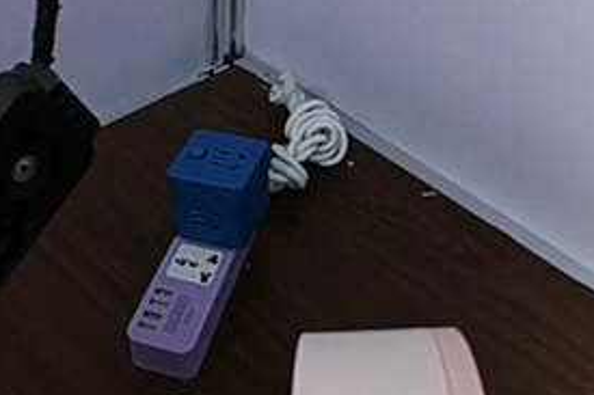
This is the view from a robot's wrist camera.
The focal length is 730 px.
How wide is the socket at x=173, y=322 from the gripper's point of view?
roughly 2.2 inches
